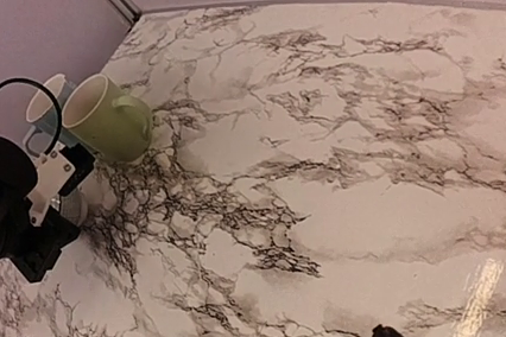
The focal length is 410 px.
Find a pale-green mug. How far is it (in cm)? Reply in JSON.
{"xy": [109, 120], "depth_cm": 47.4}
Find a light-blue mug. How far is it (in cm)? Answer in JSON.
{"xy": [42, 114], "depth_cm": 53.0}
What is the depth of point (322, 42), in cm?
45.4
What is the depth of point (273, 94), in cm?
45.5
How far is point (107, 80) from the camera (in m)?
0.478
